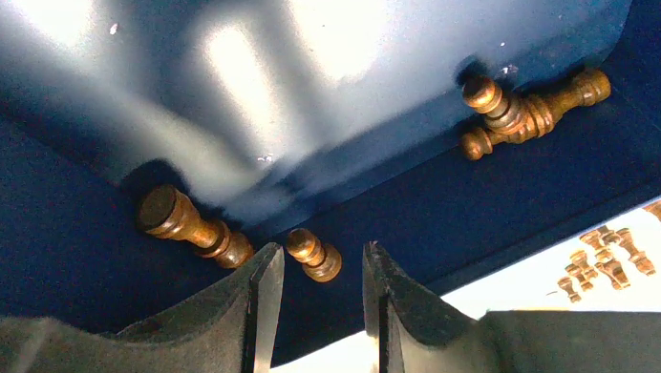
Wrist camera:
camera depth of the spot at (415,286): 9.5 cm
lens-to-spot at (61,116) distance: 11.2 cm
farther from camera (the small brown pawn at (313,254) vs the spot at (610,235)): the spot at (610,235)
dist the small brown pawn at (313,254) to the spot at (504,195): 7.6 cm
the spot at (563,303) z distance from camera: 41.8 cm
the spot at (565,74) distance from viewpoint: 16.1 cm
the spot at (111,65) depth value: 10.6 cm
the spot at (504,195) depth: 15.7 cm
